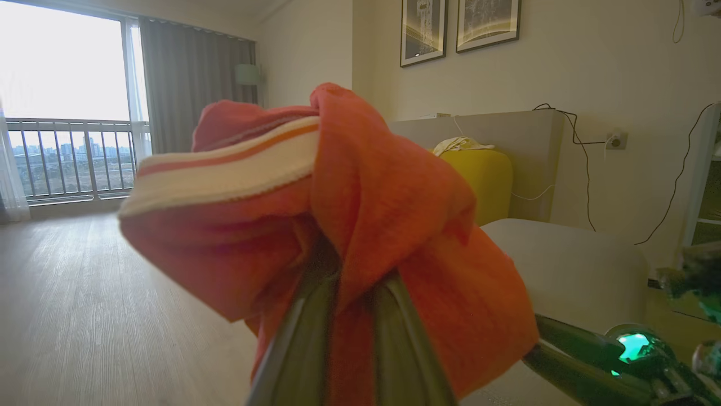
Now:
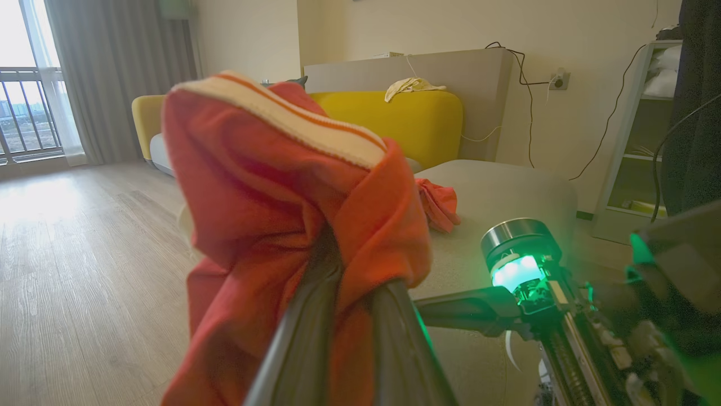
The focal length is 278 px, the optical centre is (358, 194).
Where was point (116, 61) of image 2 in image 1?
[194, 118]
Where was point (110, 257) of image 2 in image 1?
[170, 295]
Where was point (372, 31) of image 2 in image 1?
[419, 94]
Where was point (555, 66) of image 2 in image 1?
[610, 126]
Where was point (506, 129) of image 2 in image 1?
[560, 188]
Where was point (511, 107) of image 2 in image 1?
[565, 166]
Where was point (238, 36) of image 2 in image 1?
[298, 98]
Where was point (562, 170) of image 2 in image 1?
[628, 233]
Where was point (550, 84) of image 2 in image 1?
[606, 144]
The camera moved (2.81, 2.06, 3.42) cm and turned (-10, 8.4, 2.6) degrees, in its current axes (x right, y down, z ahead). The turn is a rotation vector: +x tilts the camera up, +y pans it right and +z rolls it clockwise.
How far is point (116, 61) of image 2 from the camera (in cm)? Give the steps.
In image 1: (194, 118)
Lens distortion: too large to triangulate
Depth ≈ 273.0 cm
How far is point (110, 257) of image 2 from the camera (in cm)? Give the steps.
In image 1: (170, 295)
Lens distortion: too large to triangulate
Depth ≈ 114.5 cm
